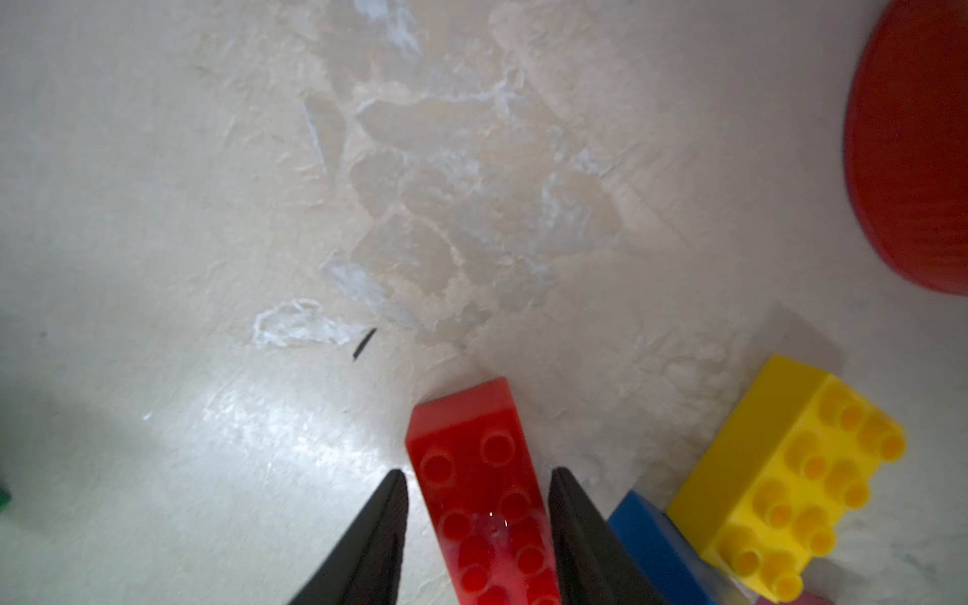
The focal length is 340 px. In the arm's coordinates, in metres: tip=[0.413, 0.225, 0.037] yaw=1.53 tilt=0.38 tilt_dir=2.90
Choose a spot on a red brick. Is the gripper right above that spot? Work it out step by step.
Red brick: pixel (483, 498)
Where the gripper would land: (480, 493)
Offset right in the image ≈ 0.000 m
Offset up in the image ≈ 0.002 m
Image right, in the arm's axes = (cos(yaw), sin(yaw)) = (cos(1.53), sin(1.53)) = (0.041, 0.999)
Image up, in the arm's axes = (-sin(yaw), cos(yaw)) = (-0.999, 0.041)
Move = offset right × image right + offset up × image up = 0.000 × (0.041, 0.999) + 0.002 × (-0.999, 0.041) = (-0.002, 0.000) m
Target = tip + move = (0.413, 0.225) + (-0.002, 0.000) = (0.411, 0.225) m
Length of the move = √((-0.002)² + 0.000²) = 0.002 m
Lined up (within 0.02 m)? 0.002 < 0.02, so yes
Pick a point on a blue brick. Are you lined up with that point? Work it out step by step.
Blue brick: pixel (643, 539)
Where the gripper would land: (480, 493)
Offset right in the image ≈ 0.052 m
Offset up in the image ≈ -0.019 m
Image right, in the arm's axes = (cos(yaw), sin(yaw)) = (cos(1.53), sin(1.53)) = (0.041, 0.999)
Image up, in the arm's axes = (-sin(yaw), cos(yaw)) = (-0.999, 0.041)
Move = offset right × image right + offset up × image up = 0.052 × (0.041, 0.999) + (-0.019) × (-0.999, 0.041) = (0.021, 0.051) m
Target = tip + move = (0.413, 0.225) + (0.021, 0.051) = (0.434, 0.276) m
Length of the move = √(0.021² + 0.051²) = 0.055 m
Lined up (within 0.02 m)? 0.055 ≥ 0.02, so no
